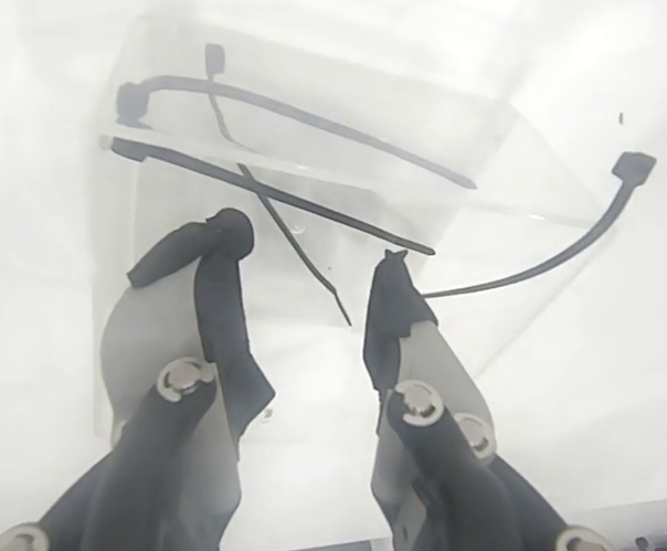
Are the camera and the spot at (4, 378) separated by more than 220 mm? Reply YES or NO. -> NO.
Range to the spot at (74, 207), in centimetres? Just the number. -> 12.7
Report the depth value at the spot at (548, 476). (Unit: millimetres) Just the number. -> 312
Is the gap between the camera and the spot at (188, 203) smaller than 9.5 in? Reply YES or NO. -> YES.
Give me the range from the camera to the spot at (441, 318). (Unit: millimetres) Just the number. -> 181
